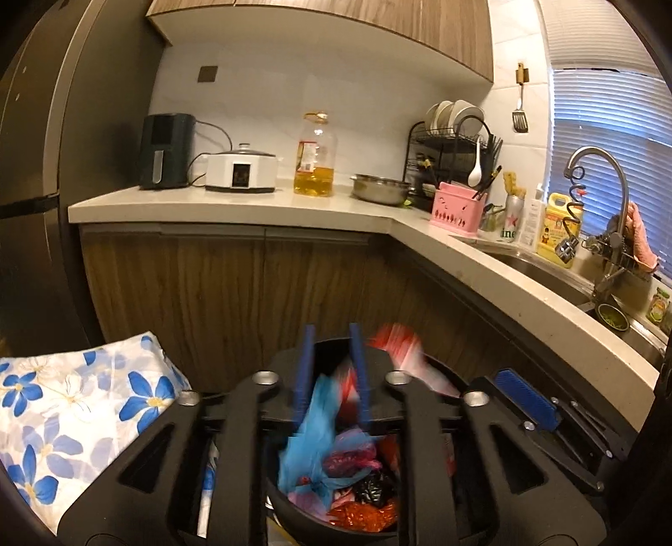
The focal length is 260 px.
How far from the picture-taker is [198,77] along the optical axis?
0.811 metres

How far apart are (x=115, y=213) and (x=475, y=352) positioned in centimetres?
90.0

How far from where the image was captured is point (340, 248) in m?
0.716

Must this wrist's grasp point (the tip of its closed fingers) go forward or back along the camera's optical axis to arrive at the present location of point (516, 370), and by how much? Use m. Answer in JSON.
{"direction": "forward", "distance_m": 0.170}

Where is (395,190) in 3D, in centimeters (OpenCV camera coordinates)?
(25.9, -32.3, 101.3)

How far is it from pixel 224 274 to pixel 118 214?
360mm

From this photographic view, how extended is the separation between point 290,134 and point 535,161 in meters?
1.055

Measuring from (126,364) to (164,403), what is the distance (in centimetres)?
10.0

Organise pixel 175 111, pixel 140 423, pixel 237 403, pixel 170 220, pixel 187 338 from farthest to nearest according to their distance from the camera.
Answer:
1. pixel 175 111
2. pixel 187 338
3. pixel 170 220
4. pixel 140 423
5. pixel 237 403

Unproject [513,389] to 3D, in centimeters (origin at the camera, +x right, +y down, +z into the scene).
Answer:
(11.4, 7.7, 11.9)

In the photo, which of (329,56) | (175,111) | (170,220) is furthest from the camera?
(329,56)

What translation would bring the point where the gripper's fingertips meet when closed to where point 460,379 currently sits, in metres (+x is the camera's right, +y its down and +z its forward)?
(0.139, 0.087, 0.104)

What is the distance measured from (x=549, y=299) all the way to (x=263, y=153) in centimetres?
91.0

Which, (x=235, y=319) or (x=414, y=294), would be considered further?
(x=235, y=319)

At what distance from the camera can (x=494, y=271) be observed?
0.347m

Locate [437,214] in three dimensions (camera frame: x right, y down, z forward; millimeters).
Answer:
(315, -160, 715)

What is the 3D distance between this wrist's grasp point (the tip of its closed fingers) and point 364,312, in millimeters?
707

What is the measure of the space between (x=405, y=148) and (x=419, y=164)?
127 millimetres

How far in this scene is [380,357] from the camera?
9.4 centimetres

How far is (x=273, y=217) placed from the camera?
0.623 metres

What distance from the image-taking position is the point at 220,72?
83.4 centimetres

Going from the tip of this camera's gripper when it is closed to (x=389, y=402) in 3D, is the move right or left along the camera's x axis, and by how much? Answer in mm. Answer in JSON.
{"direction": "right", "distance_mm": 17}

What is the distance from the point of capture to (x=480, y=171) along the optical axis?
2.645 feet

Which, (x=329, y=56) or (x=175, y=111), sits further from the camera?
(x=329, y=56)

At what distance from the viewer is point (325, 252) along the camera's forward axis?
2.323 ft

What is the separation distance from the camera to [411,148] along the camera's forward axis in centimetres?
118.2

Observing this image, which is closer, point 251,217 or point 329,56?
point 251,217
